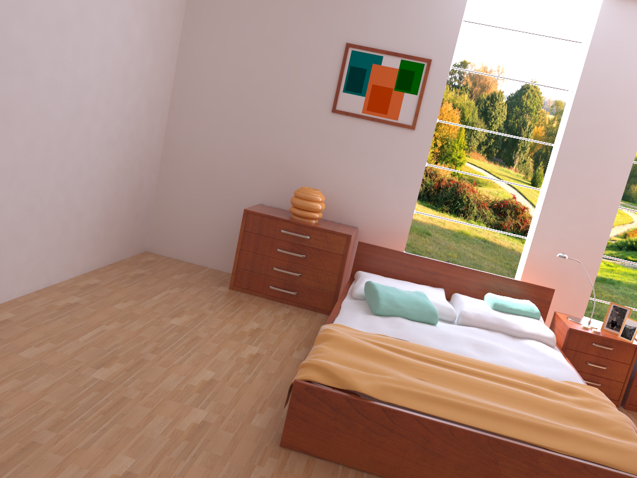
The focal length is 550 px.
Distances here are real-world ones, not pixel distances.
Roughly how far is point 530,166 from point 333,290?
317 centimetres

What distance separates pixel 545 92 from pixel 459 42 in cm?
106

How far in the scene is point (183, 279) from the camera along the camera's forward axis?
13.5 feet

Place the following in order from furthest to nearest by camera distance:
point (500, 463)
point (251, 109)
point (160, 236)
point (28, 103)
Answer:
point (160, 236) → point (251, 109) → point (28, 103) → point (500, 463)

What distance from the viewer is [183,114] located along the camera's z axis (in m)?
4.42

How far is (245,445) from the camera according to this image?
2.22 metres

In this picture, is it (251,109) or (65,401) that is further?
(251,109)

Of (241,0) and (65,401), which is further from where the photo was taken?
(241,0)

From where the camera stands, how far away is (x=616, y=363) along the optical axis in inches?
136

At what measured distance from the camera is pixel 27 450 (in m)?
1.91

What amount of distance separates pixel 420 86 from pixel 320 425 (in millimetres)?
2741

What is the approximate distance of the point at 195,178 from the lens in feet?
14.7

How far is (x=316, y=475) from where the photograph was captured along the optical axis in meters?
2.13

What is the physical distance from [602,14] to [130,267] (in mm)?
3814

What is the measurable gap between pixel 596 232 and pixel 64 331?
3.58 m

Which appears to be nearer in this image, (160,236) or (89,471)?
(89,471)

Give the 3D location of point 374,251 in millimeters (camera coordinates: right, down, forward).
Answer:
(415, 89, 4068)

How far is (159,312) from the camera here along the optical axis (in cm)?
339

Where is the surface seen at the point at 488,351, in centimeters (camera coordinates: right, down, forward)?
(94, 62, 305)

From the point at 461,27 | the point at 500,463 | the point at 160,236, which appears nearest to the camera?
the point at 500,463

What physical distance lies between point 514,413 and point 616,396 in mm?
1665

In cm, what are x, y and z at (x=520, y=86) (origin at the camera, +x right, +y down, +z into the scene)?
(217, -163, 590)

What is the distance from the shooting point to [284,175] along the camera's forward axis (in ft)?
14.3
